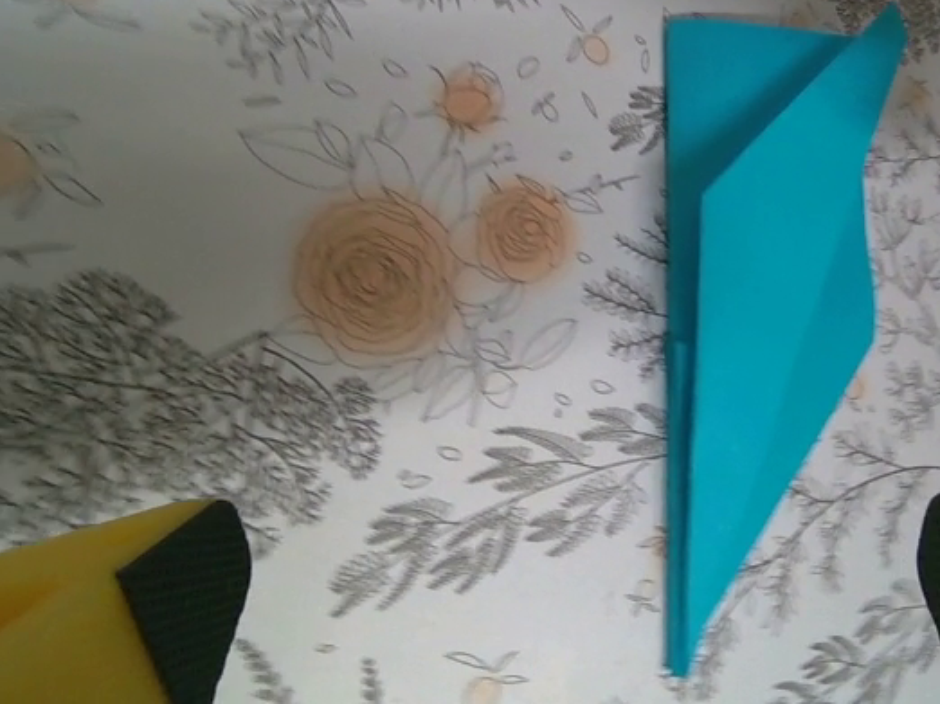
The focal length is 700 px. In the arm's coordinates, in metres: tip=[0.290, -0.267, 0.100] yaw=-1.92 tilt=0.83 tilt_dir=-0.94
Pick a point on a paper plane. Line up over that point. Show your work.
Paper plane: pixel (760, 362)
Going straight down, the gripper lands at: (393, 485)
Offset right in the picture ~ 0.109 m
Offset up in the picture ~ 0.031 m
Picture right, in the arm's axes = (cos(yaw), sin(yaw)) = (cos(-1.92), sin(-1.92)) = (-0.342, -0.940)
Picture up, in the arm's axes = (-sin(yaw), cos(yaw)) = (0.940, -0.342)
Move = offset right * picture right + offset up * picture up = 0.109 * (-0.342, -0.940) + 0.031 * (0.940, -0.342) = (-0.008, -0.113) m
Goal = tip + move = (0.290, -0.267) + (-0.008, -0.113) = (0.282, -0.380) m
Length of the move = sqrt((-0.008)**2 + (-0.113)**2) = 0.113 m
Lined up before the move (within 0.02 m)? 0.113 >= 0.02, so no
